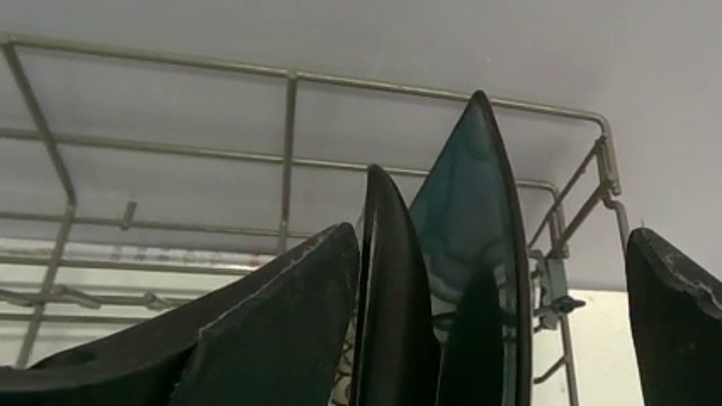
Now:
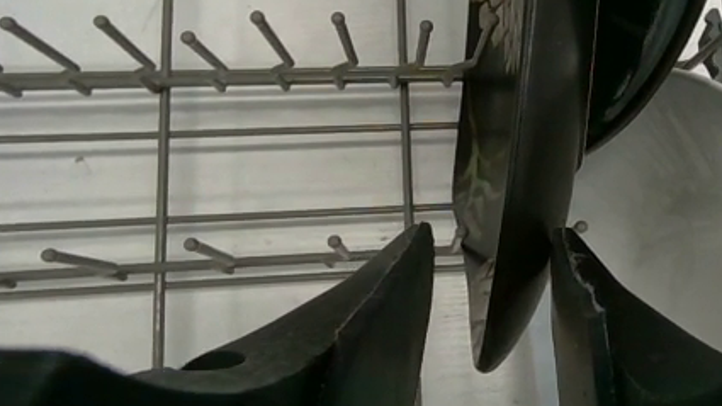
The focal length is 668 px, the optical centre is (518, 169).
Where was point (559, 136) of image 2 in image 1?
moved
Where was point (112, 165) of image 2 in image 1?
out of view
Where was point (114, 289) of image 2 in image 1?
out of view
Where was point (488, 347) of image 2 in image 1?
moved
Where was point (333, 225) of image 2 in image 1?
out of view
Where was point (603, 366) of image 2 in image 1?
on the gripper
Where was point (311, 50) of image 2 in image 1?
out of view
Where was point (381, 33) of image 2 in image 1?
out of view
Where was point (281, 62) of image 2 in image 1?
out of view
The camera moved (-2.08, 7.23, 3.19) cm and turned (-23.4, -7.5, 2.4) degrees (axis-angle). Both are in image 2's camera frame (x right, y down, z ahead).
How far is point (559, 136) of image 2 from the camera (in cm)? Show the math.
Match in image 1: it moved, so can't triangulate
Estimated depth ≈ 13.6 cm
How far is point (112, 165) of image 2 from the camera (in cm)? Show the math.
Match in image 1: out of view, so can't triangulate
Estimated depth ≈ 31.6 cm
